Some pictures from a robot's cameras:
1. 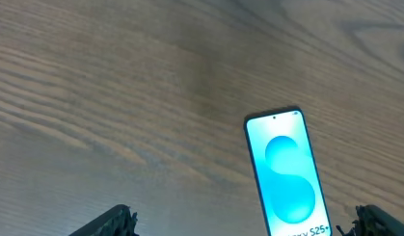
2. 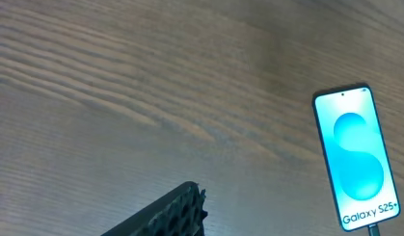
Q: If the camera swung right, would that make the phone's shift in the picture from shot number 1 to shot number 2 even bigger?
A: no
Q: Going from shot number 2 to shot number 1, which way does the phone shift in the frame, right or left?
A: left
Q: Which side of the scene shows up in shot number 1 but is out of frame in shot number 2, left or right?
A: right
